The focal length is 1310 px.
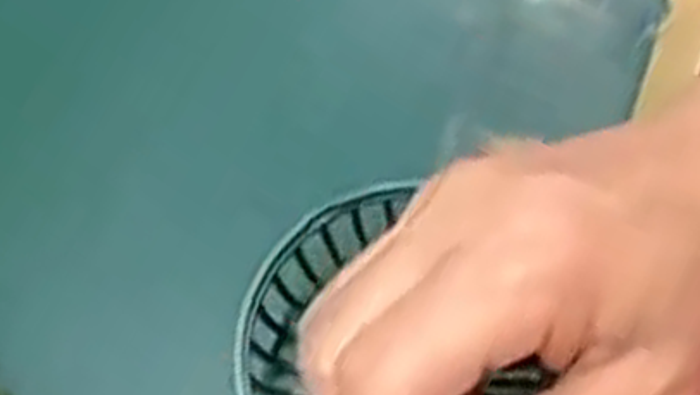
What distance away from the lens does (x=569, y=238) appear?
0.763 ft

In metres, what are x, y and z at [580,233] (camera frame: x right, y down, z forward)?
(0.041, 0.006, 0.233)

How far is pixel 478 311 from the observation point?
0.233 m

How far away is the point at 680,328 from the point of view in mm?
241

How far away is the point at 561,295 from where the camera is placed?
233 millimetres

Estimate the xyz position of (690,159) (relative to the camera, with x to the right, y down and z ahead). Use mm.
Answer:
(69, -8, 261)

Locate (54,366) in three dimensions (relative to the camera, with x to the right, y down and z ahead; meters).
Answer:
(-0.085, 0.048, 0.377)

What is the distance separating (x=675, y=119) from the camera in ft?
0.894

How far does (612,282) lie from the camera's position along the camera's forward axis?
9.20 inches

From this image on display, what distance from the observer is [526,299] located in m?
0.232

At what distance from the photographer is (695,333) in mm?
243

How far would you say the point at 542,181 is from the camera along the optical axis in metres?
0.241
